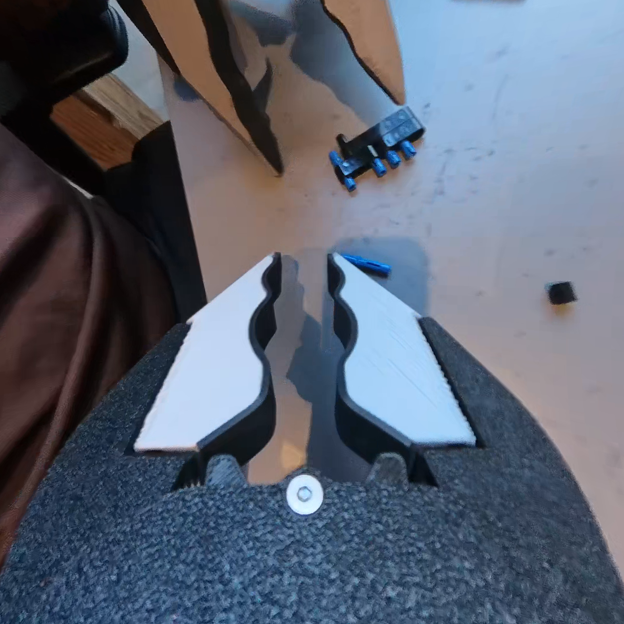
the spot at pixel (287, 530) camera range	5.0 cm
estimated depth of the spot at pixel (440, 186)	15.1 cm
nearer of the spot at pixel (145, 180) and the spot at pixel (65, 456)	the spot at pixel (65, 456)
